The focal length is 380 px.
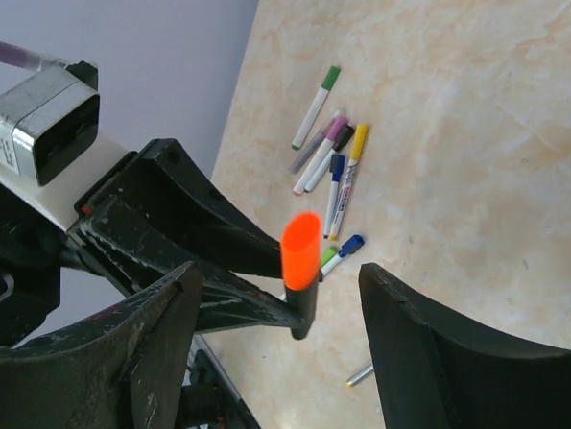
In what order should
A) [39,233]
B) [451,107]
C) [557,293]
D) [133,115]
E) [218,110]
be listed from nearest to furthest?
1. [39,233]
2. [557,293]
3. [451,107]
4. [133,115]
5. [218,110]

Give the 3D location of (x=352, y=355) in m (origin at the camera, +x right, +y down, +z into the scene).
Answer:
(0.074, 0.156, 0.414)

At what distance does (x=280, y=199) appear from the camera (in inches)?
21.89

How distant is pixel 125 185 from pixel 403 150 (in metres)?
0.288

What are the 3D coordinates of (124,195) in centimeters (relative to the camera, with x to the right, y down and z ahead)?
(-8.7, -1.0, 20.3)

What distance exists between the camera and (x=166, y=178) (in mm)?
214

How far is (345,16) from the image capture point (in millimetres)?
490

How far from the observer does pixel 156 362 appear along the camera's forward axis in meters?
0.093

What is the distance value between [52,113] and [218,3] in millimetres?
659

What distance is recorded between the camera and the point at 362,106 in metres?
0.448

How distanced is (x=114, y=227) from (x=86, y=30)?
1.939 feet

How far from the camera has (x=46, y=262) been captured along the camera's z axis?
0.848 ft

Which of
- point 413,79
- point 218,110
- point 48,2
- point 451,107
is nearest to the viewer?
point 451,107

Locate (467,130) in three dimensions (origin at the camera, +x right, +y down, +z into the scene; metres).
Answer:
(0.167, -0.077, 0.339)

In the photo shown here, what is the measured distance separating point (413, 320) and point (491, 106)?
12.00 inches

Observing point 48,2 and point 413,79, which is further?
point 48,2

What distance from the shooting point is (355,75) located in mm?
463

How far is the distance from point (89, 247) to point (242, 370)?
45.2cm

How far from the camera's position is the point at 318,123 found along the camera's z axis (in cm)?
50.9

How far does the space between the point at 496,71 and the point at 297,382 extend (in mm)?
412

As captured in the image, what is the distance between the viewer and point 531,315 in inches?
11.06

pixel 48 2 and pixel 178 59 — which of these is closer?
pixel 48 2

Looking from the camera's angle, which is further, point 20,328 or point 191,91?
point 191,91
